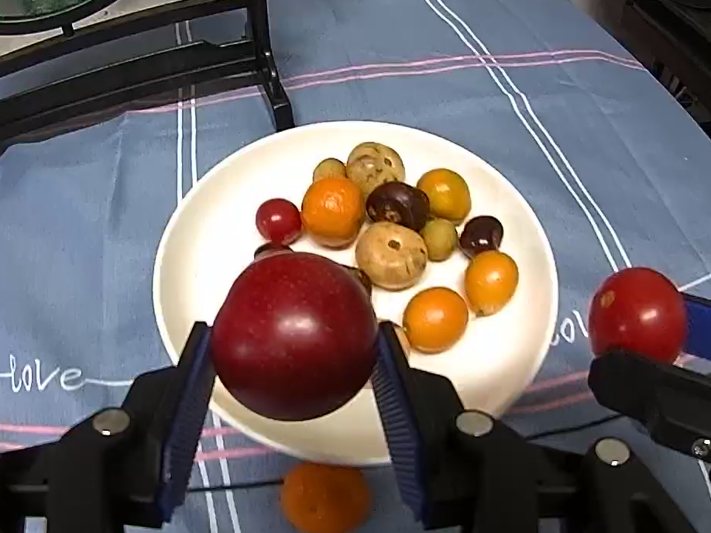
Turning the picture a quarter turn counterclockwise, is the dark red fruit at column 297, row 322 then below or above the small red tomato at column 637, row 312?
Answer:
Below.
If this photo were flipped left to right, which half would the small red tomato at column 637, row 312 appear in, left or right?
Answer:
Left.
